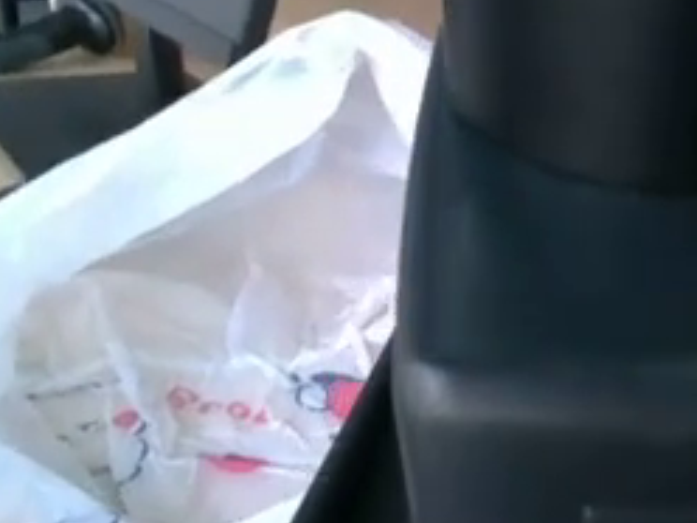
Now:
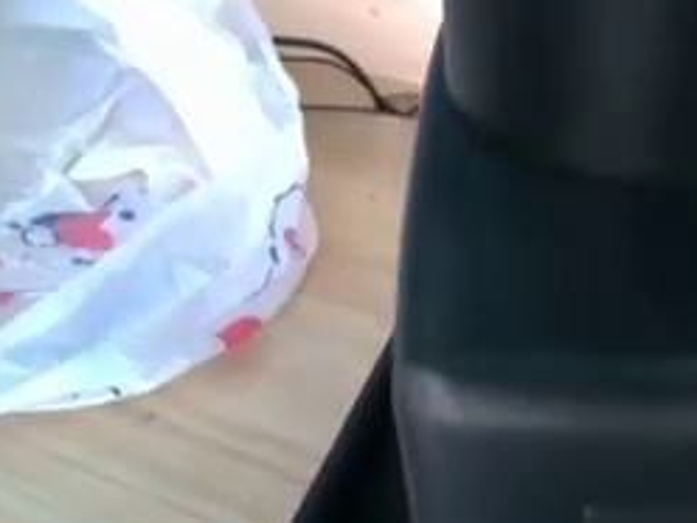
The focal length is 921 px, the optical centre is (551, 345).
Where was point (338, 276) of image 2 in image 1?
out of view
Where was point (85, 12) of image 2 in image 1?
hidden
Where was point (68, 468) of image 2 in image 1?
out of view
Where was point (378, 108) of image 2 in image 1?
out of view
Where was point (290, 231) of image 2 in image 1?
hidden
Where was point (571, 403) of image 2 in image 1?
on the gripper
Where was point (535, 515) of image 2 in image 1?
on the gripper
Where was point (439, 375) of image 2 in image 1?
on the gripper
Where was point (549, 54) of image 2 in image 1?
on the gripper
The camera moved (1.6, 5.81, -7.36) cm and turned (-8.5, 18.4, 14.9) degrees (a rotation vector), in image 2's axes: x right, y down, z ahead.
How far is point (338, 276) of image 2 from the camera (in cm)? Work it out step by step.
Match in image 1: out of view, so can't triangulate
Depth by eye ≈ 41.9 cm
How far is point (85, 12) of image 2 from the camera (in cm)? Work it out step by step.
Match in image 1: hidden, so can't triangulate
Depth by eye ≈ 45.4 cm
